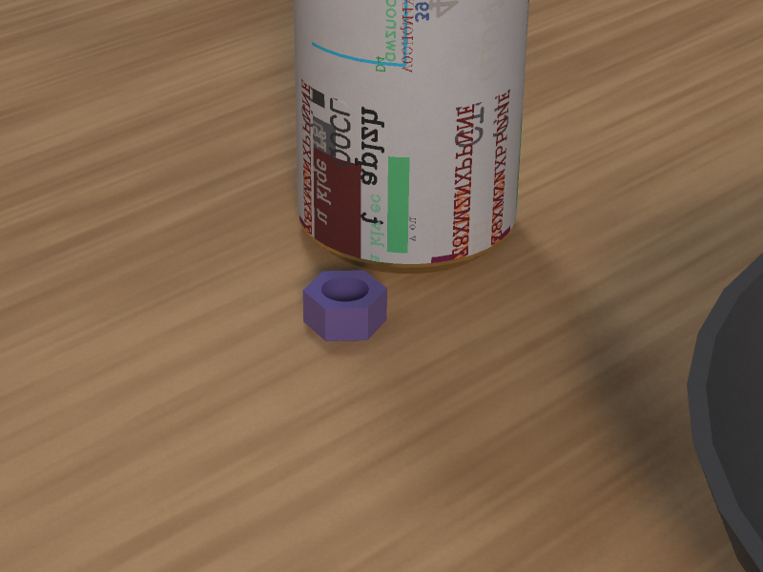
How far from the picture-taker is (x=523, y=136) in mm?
442

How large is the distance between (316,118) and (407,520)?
105 mm

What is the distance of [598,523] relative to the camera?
0.301m

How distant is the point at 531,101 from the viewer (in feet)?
1.514

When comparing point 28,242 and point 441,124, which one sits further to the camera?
point 28,242

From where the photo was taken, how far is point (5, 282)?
1.225ft

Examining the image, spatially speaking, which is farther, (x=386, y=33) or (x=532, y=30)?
(x=532, y=30)

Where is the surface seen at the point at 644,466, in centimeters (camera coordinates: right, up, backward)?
(5.1, -3.5, -31.6)

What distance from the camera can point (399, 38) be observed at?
0.344m

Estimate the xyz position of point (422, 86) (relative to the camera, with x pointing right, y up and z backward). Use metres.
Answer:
(0.009, 0.043, -0.349)

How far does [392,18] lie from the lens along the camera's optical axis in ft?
1.121

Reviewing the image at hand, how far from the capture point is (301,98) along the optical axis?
36.9 centimetres

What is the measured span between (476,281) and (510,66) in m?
0.051

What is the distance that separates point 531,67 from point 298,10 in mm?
138

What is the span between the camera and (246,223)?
0.398 meters

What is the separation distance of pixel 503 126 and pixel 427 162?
0.80 inches

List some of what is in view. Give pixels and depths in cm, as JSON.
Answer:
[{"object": "nut", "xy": [344, 305], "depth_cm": 35.0}]

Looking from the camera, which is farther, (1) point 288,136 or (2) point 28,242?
(1) point 288,136
